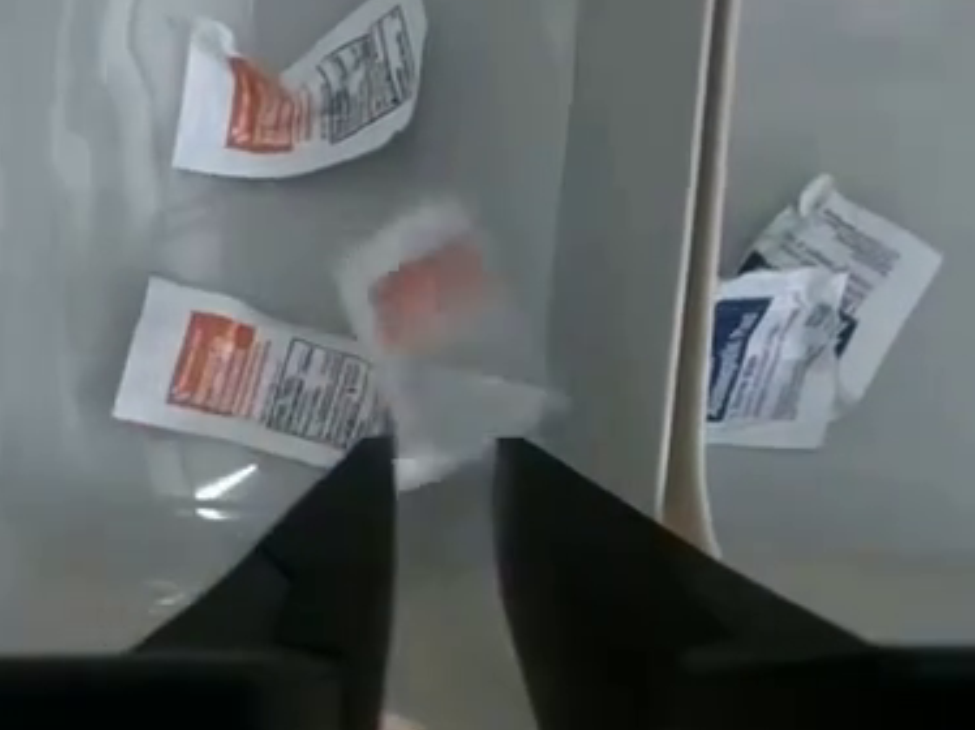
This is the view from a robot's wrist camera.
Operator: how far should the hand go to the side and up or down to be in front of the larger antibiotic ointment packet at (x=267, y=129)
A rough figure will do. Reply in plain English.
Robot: Aligning the claw with the larger antibiotic ointment packet at (x=267, y=129) in the gripper's frame takes 0.03 m left and 0.03 m up.
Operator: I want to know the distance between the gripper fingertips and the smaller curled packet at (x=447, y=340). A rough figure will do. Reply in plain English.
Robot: The distance separating the smaller curled packet at (x=447, y=340) from the fingertips is 0.08 m.
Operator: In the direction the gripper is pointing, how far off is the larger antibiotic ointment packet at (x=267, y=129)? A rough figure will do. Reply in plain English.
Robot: The forward distance from the fingertips along the gripper's axis to the larger antibiotic ointment packet at (x=267, y=129) is 0.09 m.
